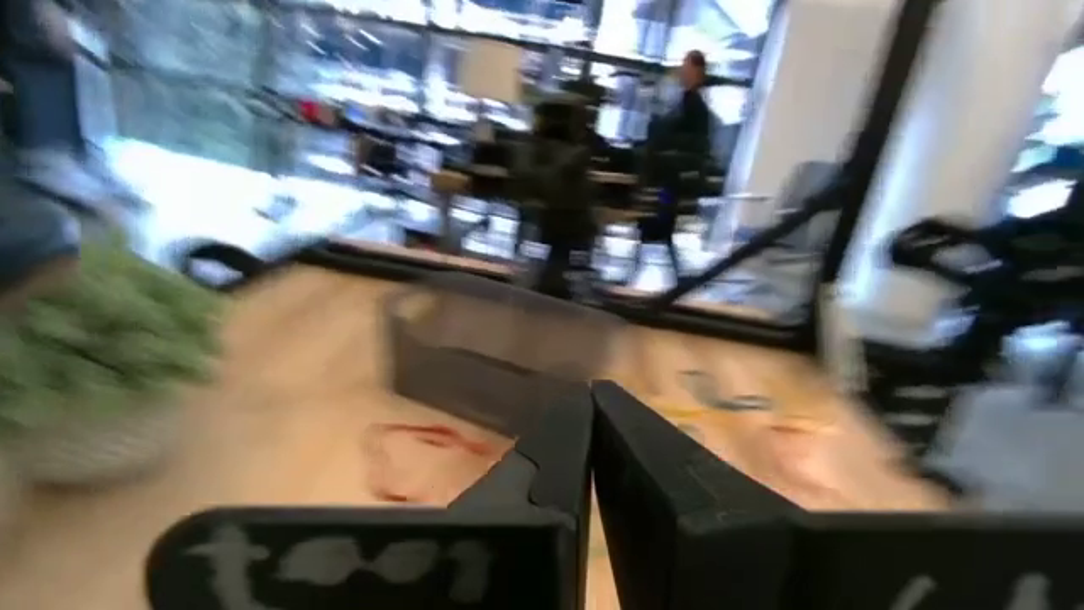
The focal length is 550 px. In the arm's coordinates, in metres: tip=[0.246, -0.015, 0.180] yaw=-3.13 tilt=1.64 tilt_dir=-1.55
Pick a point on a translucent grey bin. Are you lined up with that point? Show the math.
Translucent grey bin: at (468, 366)
Going straight down, the gripper lands: below the image
Gap right in the image ≈ -0.048 m
Gap up in the image ≈ 0.315 m
Image right, in the arm's axes = (cos(yaw), sin(yaw)) = (cos(-3.13), sin(-3.13)) = (-1.000, -0.012)
Image up, in the arm's axes = (-sin(yaw), cos(yaw)) = (0.012, -1.000)
Move = gap right × image right + gap up × image up = -0.048 × (-1.000, -0.012) + 0.315 × (0.012, -1.000) = (0.052, -0.314) m
New position = tip + move = (0.246, -0.015) + (0.052, -0.314) = (0.298, -0.329) m
Distance to move = √(0.052² + (-0.314)²) = 0.318 m
Lined up (within 0.02 m)? 0.318 ≥ 0.02, so no
